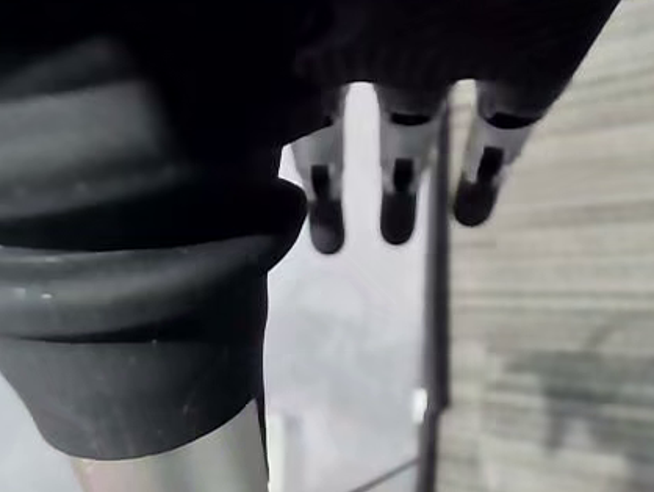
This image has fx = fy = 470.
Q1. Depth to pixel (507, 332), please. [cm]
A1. about 61.2 centimeters

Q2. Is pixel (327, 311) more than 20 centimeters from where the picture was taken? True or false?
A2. true

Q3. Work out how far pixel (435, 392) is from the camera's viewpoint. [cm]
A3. about 65.8 centimeters

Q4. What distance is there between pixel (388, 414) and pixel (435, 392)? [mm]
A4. about 119 millimeters

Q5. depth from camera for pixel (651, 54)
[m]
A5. about 0.543 meters

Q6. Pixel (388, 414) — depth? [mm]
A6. about 571 millimeters

